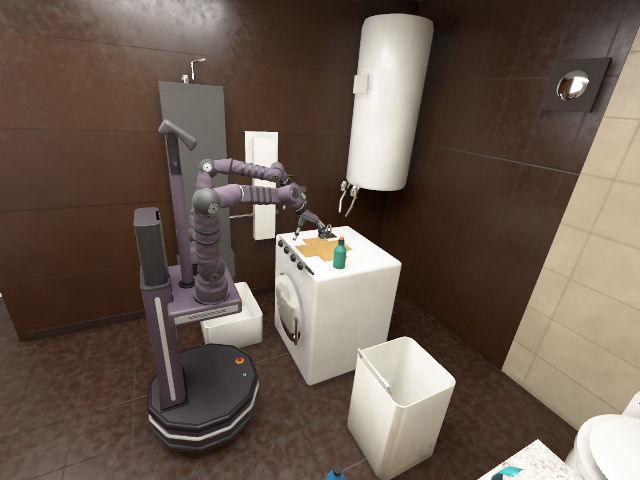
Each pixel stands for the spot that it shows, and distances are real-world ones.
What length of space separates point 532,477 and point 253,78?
8.529 ft

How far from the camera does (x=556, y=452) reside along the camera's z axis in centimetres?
184.4

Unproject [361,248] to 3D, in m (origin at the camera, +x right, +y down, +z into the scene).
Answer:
(0.292, 0.060, 2.221)

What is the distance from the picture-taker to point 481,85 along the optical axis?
2262 millimetres

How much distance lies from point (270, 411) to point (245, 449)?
0.850 ft

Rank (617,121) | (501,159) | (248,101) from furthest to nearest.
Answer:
(248,101) → (501,159) → (617,121)

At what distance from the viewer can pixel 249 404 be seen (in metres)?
1.786

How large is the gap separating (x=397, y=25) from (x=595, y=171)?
1546 millimetres

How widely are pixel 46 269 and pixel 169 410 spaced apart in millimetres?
1447

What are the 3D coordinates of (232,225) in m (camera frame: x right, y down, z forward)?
(-0.750, -0.124, 2.709)

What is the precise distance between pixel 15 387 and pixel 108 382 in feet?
1.760

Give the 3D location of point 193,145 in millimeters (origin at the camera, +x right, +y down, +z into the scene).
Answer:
(-514, -384, 1285)

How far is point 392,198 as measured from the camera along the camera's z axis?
3281 mm

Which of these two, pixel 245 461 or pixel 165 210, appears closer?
pixel 245 461

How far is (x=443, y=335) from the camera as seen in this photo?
107.52 inches

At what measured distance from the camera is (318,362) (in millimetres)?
2079

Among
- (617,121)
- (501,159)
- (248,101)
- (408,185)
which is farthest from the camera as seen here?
(408,185)

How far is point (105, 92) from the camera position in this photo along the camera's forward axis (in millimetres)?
1988

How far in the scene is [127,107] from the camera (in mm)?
2068

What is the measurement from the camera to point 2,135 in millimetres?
1855

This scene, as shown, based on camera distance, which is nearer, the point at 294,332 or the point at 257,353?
the point at 294,332

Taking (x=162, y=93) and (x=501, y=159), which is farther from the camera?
(x=501, y=159)

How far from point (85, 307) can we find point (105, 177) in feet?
3.417
